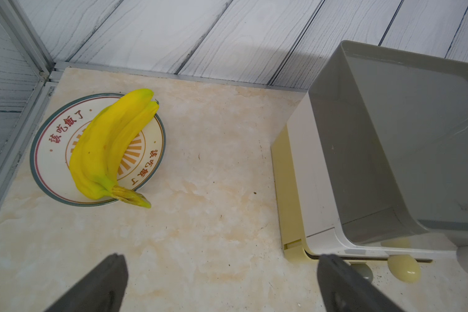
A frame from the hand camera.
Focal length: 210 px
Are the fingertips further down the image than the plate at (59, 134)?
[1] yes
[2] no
1
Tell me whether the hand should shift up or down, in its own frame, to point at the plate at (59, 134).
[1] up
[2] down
2
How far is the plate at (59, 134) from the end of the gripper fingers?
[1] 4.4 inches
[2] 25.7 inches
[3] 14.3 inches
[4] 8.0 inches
3
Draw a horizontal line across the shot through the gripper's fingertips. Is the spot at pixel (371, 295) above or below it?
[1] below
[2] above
1
